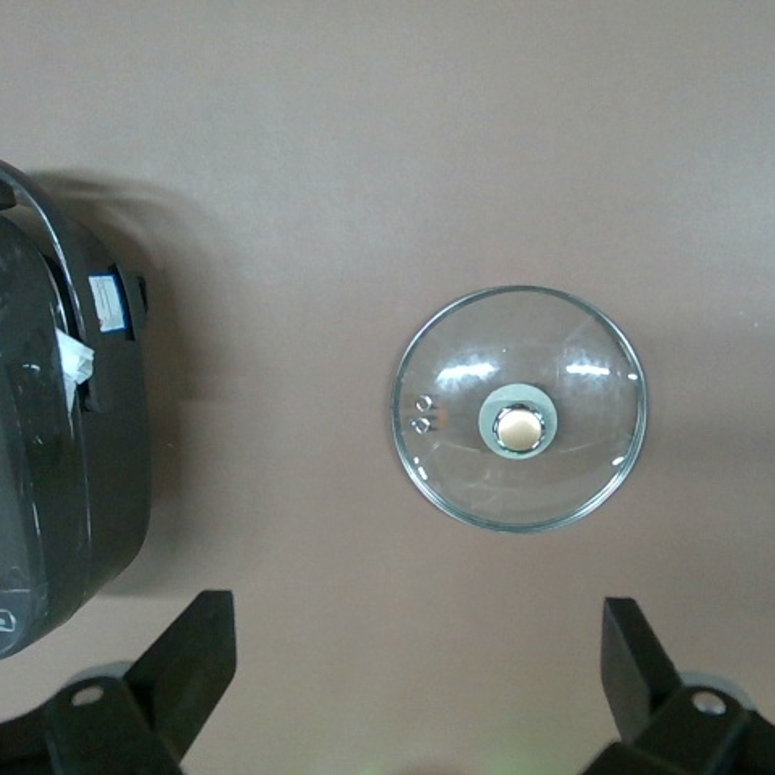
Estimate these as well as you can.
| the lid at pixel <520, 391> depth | 57 centimeters |
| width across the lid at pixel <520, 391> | 24 centimeters |
